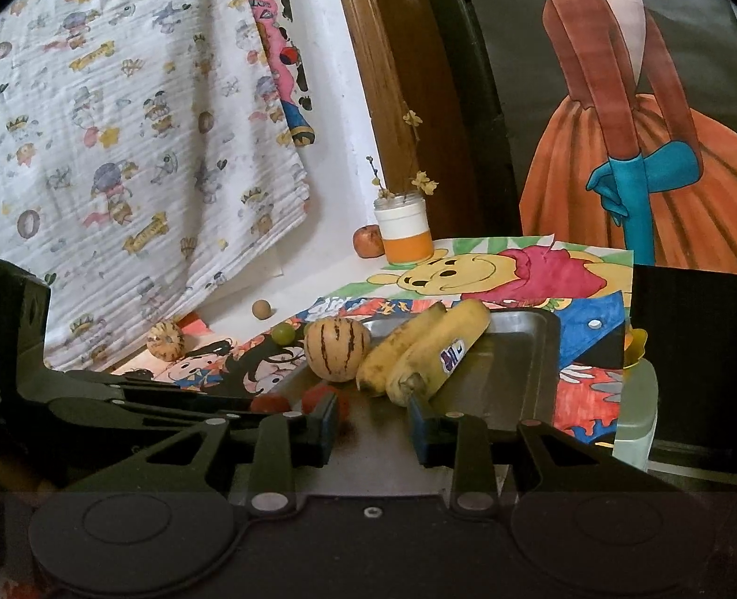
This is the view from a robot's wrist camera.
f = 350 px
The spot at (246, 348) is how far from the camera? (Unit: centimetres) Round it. 38
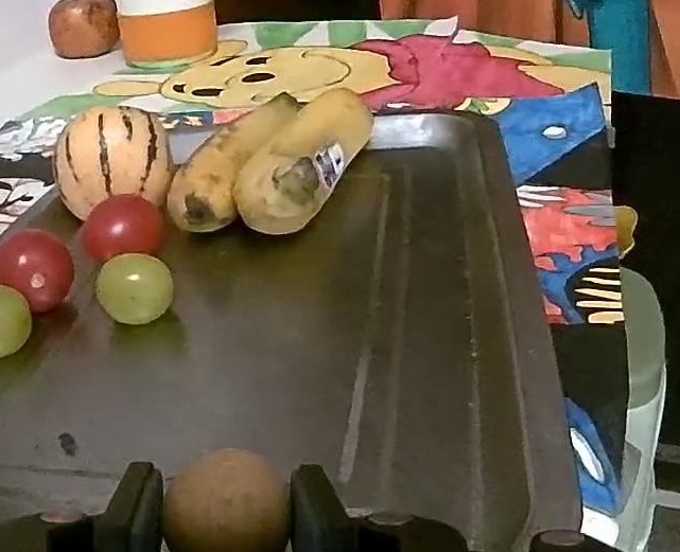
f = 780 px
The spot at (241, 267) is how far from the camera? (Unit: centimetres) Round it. 28
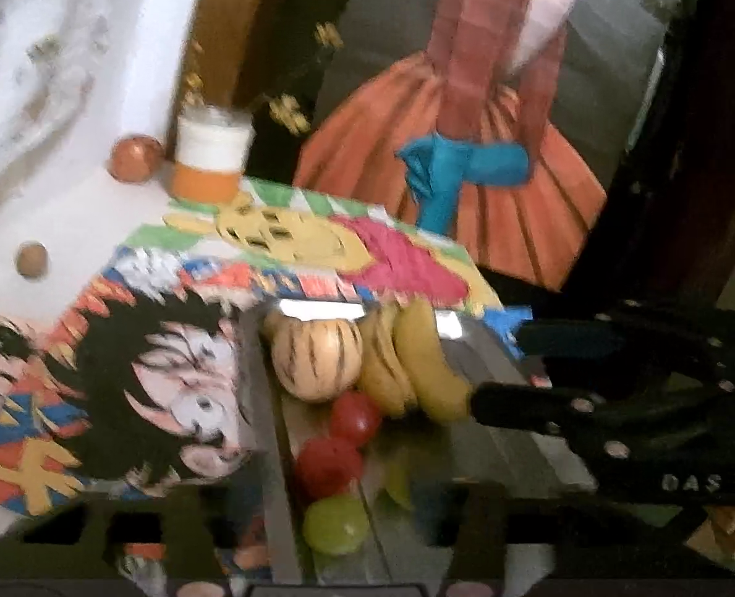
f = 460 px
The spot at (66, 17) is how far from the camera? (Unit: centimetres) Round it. 26
